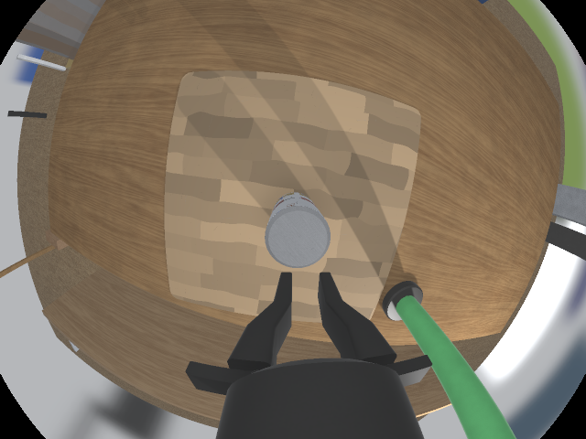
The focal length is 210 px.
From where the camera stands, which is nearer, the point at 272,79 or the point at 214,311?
the point at 272,79

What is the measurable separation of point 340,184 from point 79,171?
57.4 cm

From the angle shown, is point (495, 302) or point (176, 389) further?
point (495, 302)

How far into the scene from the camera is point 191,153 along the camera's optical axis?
290 mm

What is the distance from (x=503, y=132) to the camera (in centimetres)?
28.0

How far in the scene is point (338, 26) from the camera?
240 mm

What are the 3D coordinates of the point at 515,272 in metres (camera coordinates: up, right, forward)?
(-0.177, 0.747, 0.383)

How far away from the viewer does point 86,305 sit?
412 millimetres

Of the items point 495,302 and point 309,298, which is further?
point 495,302

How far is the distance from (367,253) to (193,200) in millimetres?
307

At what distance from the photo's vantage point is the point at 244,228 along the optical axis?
322 mm

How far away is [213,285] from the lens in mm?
348

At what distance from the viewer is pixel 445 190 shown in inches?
12.41

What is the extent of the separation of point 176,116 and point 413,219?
1.466 ft

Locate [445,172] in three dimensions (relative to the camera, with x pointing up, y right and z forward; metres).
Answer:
(0.089, 0.287, 0.307)

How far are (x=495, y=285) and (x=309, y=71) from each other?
748 mm

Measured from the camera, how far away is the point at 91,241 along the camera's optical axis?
325 mm
